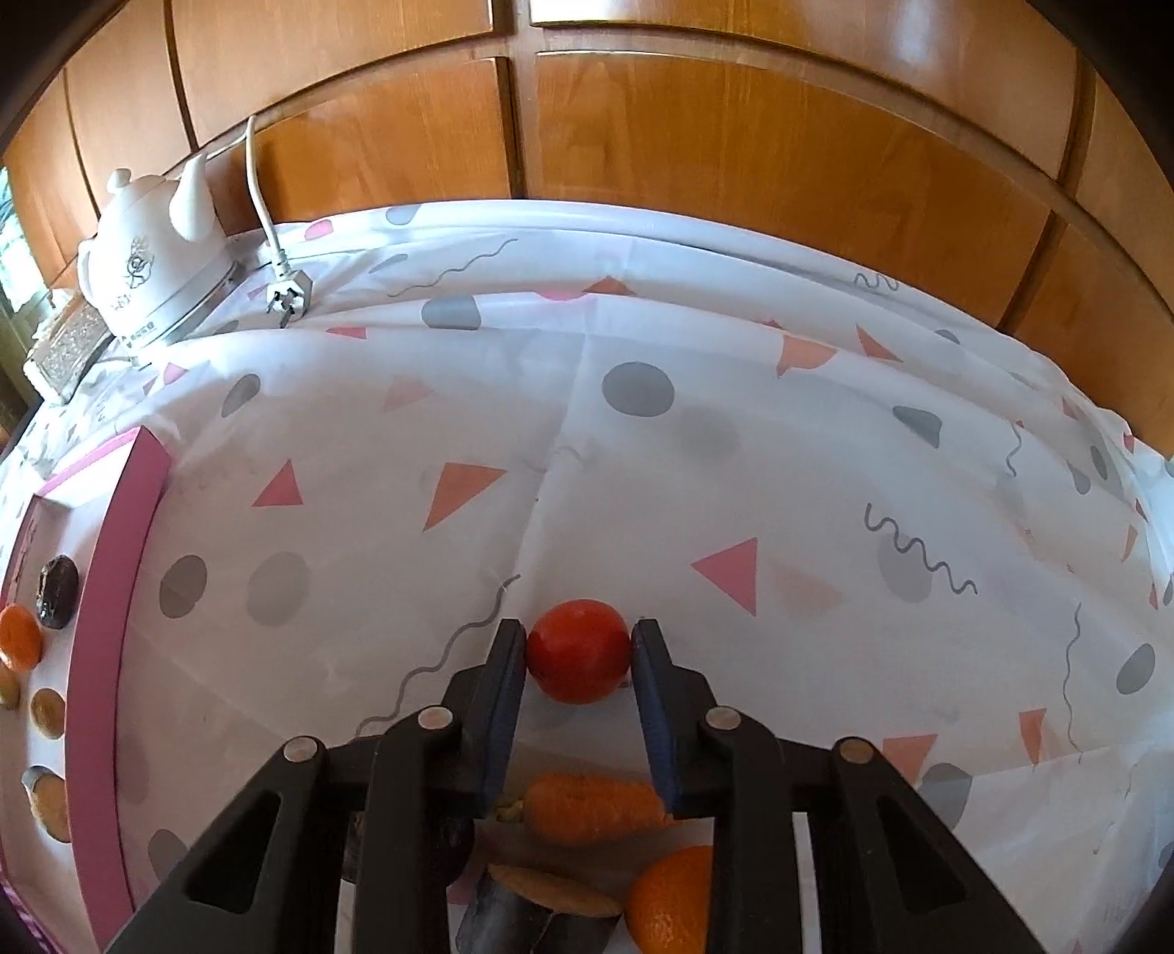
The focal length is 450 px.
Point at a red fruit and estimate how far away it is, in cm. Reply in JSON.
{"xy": [580, 647], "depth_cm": 11.0}
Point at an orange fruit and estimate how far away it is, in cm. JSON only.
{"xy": [682, 889], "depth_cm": 7.2}
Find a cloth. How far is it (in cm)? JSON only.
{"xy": [866, 511], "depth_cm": 15.7}
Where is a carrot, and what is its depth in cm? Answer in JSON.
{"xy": [569, 809], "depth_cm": 9.3}
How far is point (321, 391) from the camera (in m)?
0.193
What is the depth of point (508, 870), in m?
0.081
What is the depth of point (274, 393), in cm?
19.5
